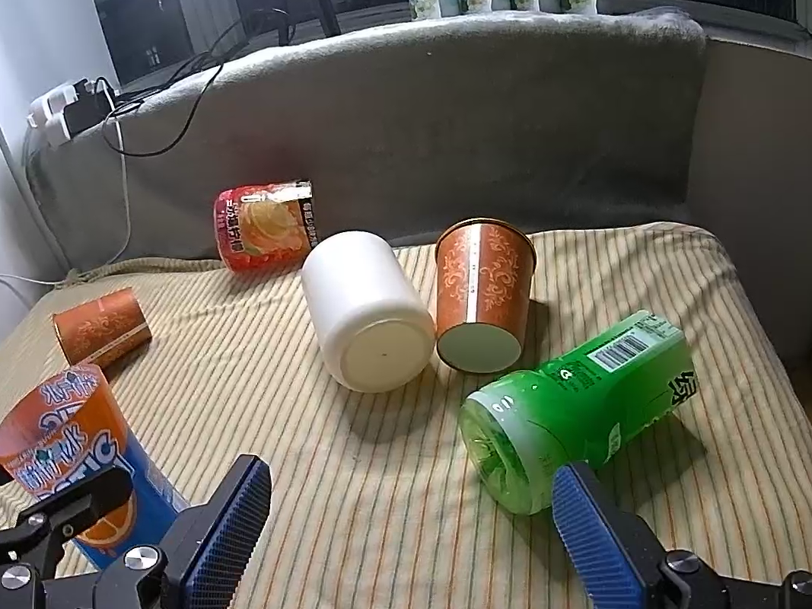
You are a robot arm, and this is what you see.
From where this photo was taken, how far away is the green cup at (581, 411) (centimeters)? Approximately 20cm.
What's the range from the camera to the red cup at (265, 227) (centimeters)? Roughly 41cm.
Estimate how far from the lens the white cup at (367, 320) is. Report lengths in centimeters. About 26cm from the camera.
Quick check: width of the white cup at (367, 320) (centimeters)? Just about 7cm.
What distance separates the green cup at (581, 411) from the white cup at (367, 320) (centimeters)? That's roughly 13cm.
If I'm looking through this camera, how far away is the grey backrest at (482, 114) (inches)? Approximately 16in.
